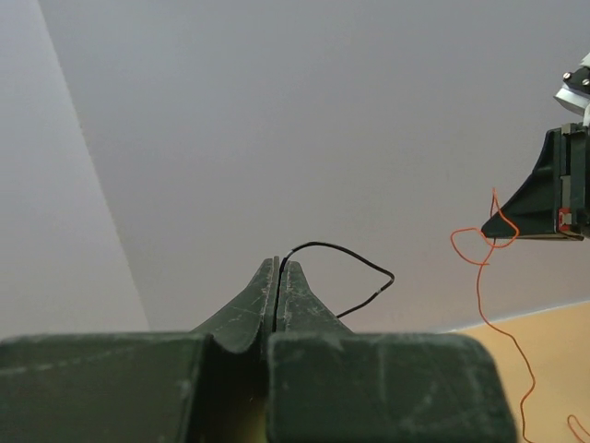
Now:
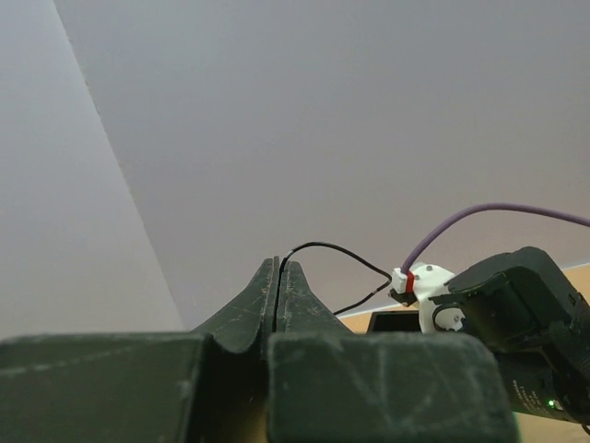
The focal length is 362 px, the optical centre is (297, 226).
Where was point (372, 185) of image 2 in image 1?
[354, 233]
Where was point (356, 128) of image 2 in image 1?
[339, 179]
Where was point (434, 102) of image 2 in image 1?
[411, 159]
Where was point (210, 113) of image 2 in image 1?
[201, 159]
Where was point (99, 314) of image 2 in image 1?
hidden
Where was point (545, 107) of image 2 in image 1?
[509, 167]
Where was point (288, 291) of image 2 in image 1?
on the gripper
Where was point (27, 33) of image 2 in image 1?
[29, 81]
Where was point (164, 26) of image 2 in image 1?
[162, 78]
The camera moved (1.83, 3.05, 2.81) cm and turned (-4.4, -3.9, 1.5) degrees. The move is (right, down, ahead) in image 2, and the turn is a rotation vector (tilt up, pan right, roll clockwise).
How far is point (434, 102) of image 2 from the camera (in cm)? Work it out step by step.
In image 1: (411, 159)
Lens distortion: small
With the camera's turn undone = (411, 159) rotated by (4.4, 3.9, -1.5) degrees = (439, 124)
Disparity in y = 124 - 102 = 22 px
Pixels from centre = 124 - 226 = -102 px
Depth = (focal length · move down - pixels from centre · move ahead) / disparity = (362 · 3.05 - (-102) · 2.81) / 22 = (1104.1 - (-286.62)) / 22 = 1390.72 / 22 = 63.2 cm
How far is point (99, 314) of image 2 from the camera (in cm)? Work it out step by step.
In image 1: hidden, so can't triangulate
Depth by eye ≈ 51.5 cm
